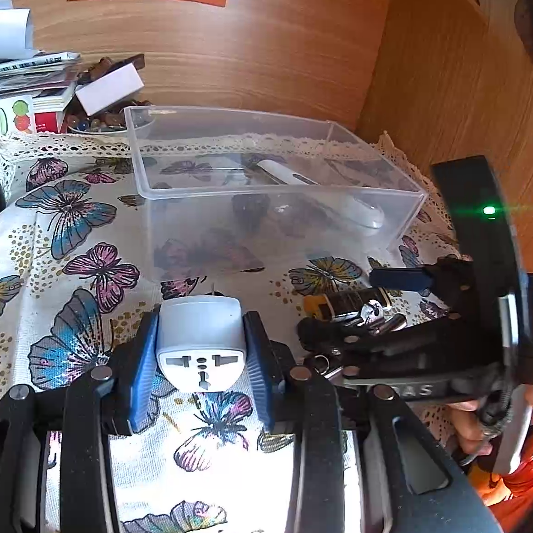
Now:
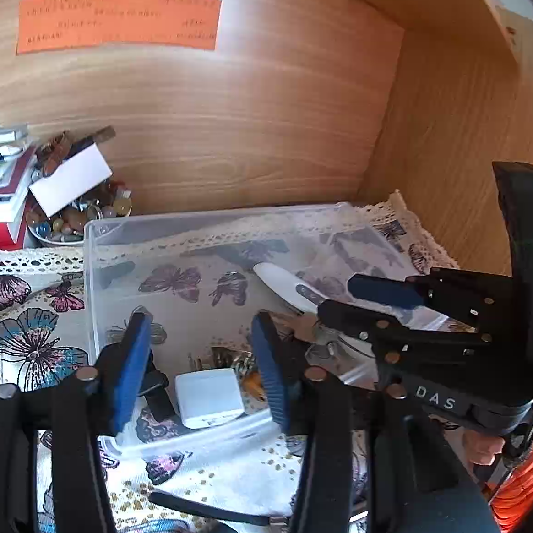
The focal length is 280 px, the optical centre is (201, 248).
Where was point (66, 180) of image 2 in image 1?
[105, 89]
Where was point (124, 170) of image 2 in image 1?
[149, 96]
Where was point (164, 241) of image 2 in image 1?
[182, 144]
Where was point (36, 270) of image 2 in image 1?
[74, 154]
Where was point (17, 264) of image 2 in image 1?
[58, 149]
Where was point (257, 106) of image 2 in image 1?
[260, 52]
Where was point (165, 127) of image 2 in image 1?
[184, 63]
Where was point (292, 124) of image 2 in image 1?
[290, 69]
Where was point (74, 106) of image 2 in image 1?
[112, 42]
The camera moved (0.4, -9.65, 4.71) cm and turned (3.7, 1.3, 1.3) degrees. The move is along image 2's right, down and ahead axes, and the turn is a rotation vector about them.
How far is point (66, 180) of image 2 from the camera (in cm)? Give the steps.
Same point in image 1: (105, 89)
Lens distortion: too large to triangulate
Depth by eye ≈ 21.7 cm
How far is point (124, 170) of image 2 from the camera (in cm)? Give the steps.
Same point in image 1: (149, 96)
Lens distortion: too large to triangulate
Depth by eye ≈ 30.6 cm
